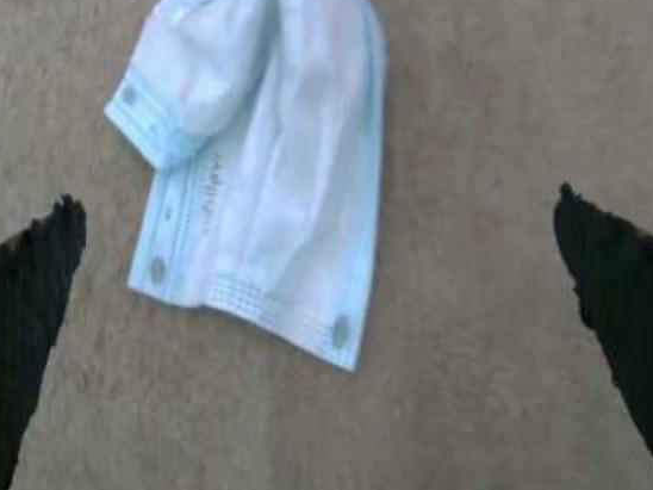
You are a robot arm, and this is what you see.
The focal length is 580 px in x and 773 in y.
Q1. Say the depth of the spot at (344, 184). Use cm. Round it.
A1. 18 cm

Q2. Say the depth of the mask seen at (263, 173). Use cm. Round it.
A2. 19 cm

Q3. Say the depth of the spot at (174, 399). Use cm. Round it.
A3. 19 cm

